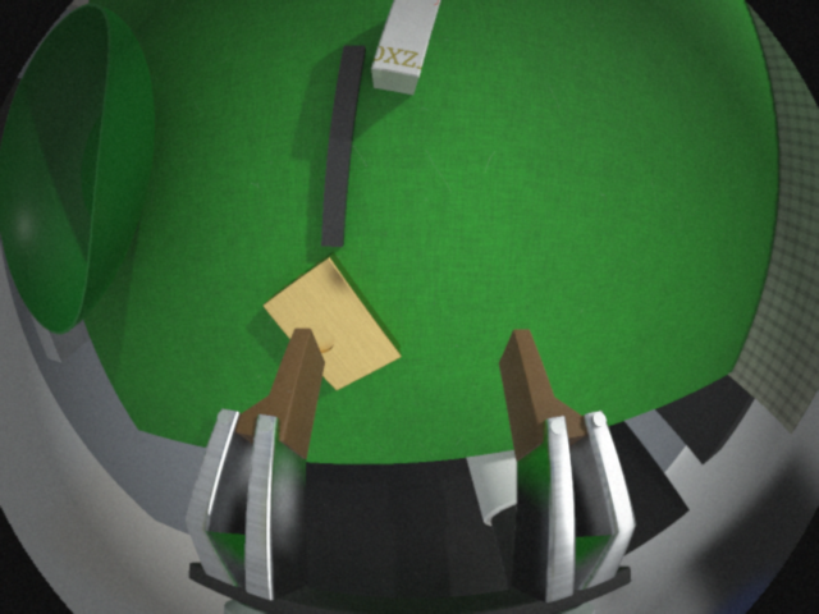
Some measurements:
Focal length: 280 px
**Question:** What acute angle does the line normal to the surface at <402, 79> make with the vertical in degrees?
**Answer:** 89°

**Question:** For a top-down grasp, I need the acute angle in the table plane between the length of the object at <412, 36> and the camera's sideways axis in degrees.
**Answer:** 78°

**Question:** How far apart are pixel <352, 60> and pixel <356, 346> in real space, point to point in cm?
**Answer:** 17.2 cm

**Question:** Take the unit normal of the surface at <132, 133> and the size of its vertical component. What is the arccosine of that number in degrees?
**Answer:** 74°

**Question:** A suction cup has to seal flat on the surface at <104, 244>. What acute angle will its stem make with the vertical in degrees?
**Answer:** 84°

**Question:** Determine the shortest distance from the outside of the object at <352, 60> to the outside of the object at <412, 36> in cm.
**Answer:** 0.8 cm

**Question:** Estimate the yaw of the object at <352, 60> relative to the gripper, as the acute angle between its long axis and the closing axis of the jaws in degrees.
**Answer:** 83°

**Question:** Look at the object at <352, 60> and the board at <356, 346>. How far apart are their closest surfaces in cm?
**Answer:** 0.5 cm

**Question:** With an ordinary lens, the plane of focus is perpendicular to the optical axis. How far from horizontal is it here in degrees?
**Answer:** 24°

